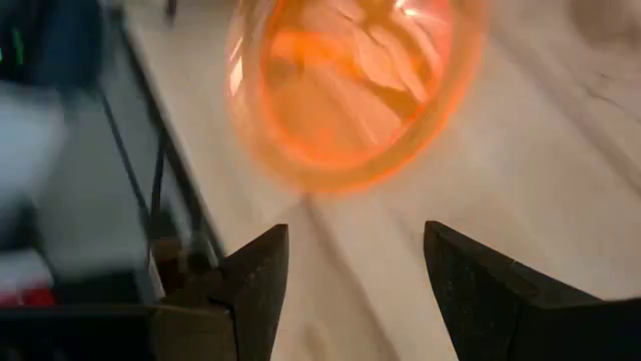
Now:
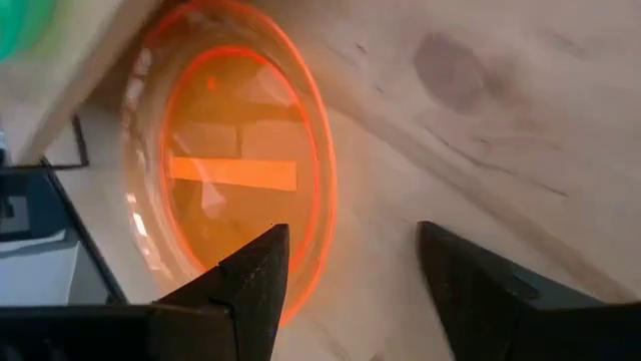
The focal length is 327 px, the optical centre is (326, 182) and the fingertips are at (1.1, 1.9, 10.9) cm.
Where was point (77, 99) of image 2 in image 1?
out of view
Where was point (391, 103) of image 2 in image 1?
[535, 28]
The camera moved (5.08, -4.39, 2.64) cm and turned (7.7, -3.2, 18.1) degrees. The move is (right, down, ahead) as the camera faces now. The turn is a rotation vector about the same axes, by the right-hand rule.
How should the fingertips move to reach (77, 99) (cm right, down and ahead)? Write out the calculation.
Match in image 1: out of view, so can't triangulate
Depth ≈ 16.9 cm
Right of the camera ≈ -13.1 cm
Down from the camera ≈ -4.3 cm
Offset = (right, down, depth) - fingertips = (-13.1, -4.3, 16.9) - (1.1, 1.9, 10.9) = (-14.2, -6.2, 6.0) cm
Would the fingertips close on that exact spot? no
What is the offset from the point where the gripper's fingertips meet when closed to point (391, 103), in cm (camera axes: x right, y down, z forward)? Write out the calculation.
Match in image 1: (535, 28)
Lens distortion: small
With the camera's turn undone = (535, 28) rotated by (-7.7, 3.2, -18.1) degrees = (496, 17)
Parallax in x = 496 - 391 = 105 px
Pixels from centre = 496 - 326 = 170 px
Depth = (focal length · move right - pixels from centre · move ahead) / parallax = (327 · 5.08 - 170 · 2.64) / 105 = (1661.16 - 448.8) / 105 = 1212.36 / 105 = 11.5 cm
Right of the camera = (x - centre x) · depth / focal length = (391 - 326) · 11.5 / 327 = 2.3 cm
Down from the camera = (y - centre y) · depth / focal length = (103 - 182) · 11.5 / 327 = -2.8 cm
Offset = (right, down, depth) - fingertips = (2.3, -2.8, 11.5) - (1.1, 1.9, 10.9) = (1.2, -4.7, 0.6) cm
Would the fingertips close on that exact spot? no
